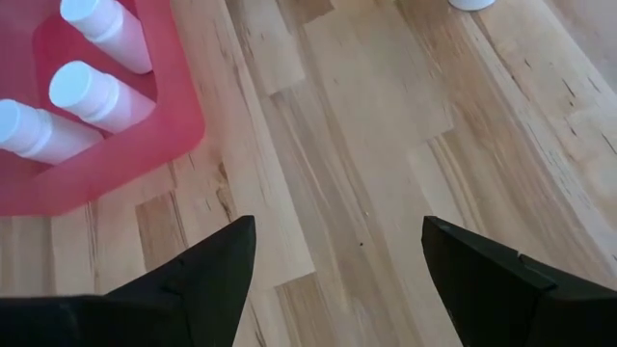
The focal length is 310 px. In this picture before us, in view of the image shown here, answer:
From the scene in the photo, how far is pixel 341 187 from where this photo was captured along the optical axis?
0.737 ft

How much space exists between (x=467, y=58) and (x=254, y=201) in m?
0.189

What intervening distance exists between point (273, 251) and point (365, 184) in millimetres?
82

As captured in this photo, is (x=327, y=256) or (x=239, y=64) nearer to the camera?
(x=327, y=256)

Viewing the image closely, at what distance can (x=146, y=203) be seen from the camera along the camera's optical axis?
0.859 ft

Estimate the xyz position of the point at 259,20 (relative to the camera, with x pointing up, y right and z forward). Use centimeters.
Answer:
(13.8, -4.9, 27.9)

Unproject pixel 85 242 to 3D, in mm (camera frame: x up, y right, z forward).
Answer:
(-59, -198, 267)

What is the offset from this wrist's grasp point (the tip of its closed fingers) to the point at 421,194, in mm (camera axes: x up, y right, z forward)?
(5, 62, 101)

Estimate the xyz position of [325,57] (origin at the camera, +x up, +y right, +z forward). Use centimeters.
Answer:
(9.5, 0.9, 25.4)

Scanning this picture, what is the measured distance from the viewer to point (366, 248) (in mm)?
210

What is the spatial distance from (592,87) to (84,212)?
403 millimetres

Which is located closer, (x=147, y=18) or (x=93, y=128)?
(x=147, y=18)

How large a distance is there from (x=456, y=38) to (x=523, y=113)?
0.074 metres

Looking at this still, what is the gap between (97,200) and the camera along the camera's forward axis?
274 mm

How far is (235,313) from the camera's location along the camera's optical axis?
0.086m

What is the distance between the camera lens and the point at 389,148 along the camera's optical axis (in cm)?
22.3

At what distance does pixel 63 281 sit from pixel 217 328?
27.4 cm

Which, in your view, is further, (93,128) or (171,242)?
(93,128)

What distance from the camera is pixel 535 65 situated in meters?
0.212

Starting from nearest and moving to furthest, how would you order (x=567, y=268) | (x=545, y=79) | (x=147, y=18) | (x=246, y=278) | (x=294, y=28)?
(x=246, y=278), (x=567, y=268), (x=545, y=79), (x=147, y=18), (x=294, y=28)

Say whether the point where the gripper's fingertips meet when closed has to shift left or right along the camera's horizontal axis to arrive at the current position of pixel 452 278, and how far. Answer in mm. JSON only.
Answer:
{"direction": "right", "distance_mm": 28}

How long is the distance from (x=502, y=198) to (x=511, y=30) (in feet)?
0.403

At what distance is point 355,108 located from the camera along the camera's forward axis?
23.7 cm

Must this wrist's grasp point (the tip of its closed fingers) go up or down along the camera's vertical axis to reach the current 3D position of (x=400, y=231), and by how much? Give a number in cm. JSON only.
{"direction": "down", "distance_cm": 2.0}

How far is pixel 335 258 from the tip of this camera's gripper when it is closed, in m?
0.112

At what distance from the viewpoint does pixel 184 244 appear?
24.4 cm

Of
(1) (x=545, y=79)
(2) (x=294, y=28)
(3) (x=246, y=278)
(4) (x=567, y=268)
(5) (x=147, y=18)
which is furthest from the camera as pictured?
(2) (x=294, y=28)
